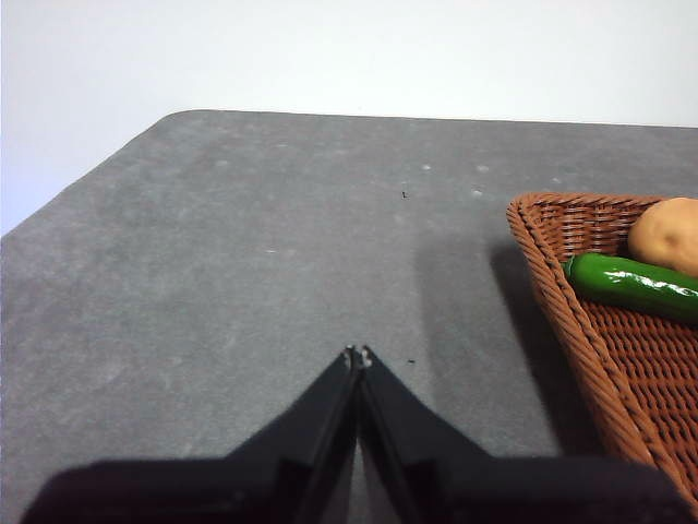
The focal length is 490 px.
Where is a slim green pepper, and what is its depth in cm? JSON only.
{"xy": [633, 284], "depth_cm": 32.6}
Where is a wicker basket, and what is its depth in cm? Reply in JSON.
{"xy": [611, 372], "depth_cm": 21.9}
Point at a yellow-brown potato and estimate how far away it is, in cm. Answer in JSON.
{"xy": [671, 234], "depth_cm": 32.5}
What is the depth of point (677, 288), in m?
0.316
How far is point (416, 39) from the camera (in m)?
0.700
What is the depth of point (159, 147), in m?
0.633
